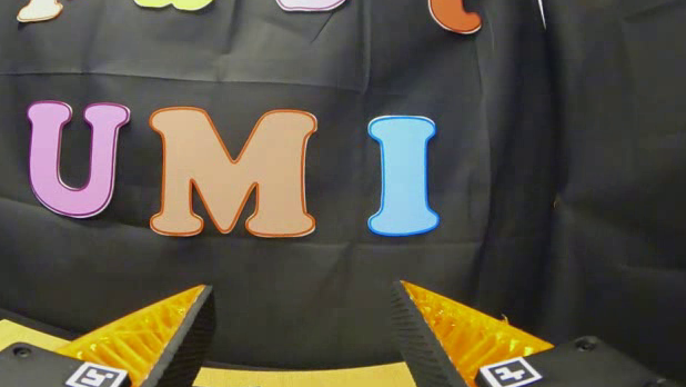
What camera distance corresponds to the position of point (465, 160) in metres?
0.850

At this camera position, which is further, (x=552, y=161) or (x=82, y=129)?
(x=552, y=161)

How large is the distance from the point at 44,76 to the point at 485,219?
1.155m

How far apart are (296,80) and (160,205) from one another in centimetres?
42.9

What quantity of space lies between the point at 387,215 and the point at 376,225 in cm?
3.5

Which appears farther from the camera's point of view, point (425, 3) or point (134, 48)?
point (425, 3)

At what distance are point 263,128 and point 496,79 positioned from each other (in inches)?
24.60

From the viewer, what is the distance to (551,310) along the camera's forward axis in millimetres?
911

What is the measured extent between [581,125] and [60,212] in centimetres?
136.0

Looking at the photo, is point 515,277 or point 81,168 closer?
point 81,168

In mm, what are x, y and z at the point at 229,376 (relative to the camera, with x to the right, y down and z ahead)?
(-221, 449, 660)

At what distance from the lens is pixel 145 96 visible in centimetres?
68.7

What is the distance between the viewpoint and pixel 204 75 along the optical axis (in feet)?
2.372

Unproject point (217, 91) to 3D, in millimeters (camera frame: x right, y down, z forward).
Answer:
(-269, -249, 729)

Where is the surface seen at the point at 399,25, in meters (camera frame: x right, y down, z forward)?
(0.156, -0.475, 0.831)

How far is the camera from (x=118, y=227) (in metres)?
0.673

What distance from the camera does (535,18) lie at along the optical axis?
0.934m

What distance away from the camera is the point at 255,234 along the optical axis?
742mm

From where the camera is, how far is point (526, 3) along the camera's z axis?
36.50 inches

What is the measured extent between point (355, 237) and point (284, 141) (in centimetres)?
27.7

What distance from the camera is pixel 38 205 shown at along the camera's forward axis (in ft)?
2.002
